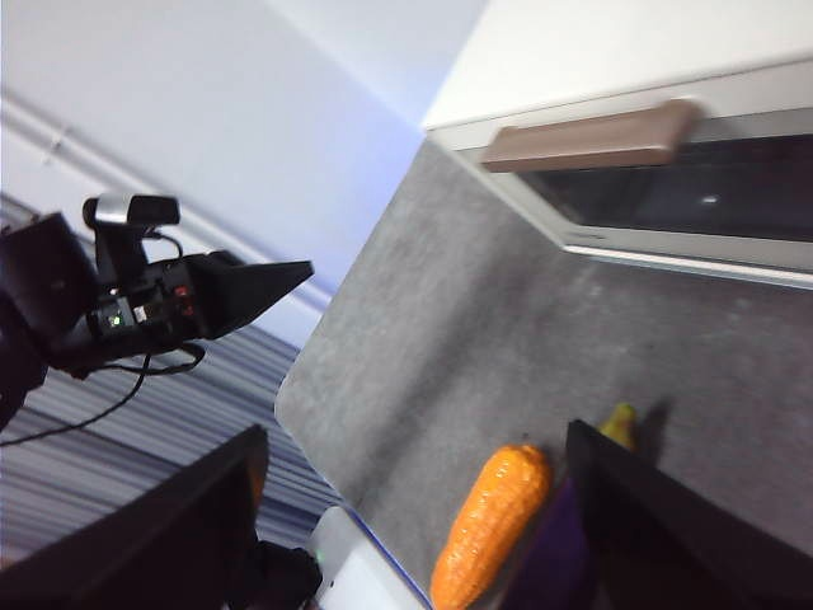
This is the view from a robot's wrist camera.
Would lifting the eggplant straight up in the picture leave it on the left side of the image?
no
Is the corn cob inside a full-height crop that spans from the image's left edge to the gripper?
no
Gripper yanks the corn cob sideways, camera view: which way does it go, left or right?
left
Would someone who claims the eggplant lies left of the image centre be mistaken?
yes
